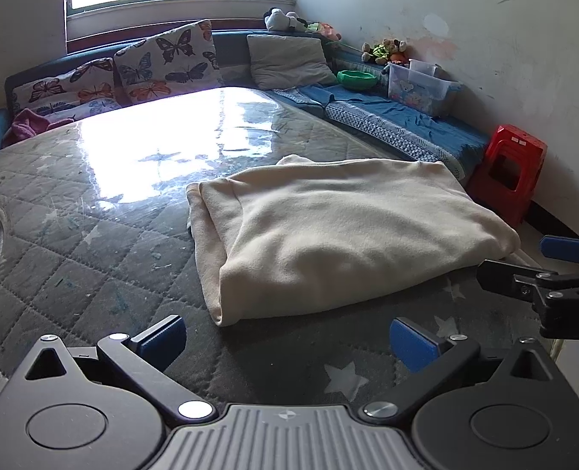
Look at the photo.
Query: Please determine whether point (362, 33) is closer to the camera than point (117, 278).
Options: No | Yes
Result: No
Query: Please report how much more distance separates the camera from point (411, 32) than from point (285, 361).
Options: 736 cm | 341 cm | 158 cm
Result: 158 cm
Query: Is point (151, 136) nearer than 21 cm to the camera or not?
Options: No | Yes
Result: No
